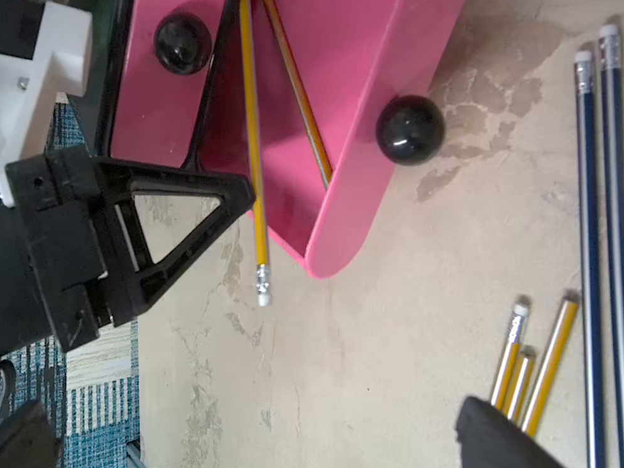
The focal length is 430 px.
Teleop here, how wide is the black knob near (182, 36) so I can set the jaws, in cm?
3.1cm
